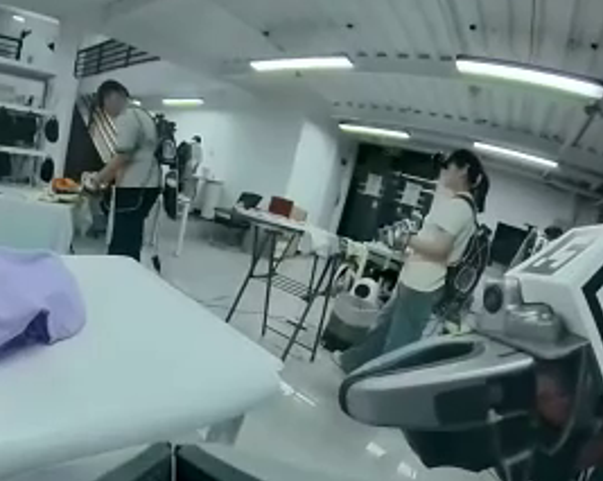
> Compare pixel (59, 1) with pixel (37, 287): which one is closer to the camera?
Pixel (37, 287)
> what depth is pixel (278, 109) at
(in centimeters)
587 cm
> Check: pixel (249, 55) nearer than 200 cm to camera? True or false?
False
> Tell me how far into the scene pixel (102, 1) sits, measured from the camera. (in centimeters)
308 cm
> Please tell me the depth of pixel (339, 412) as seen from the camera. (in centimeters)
194 cm
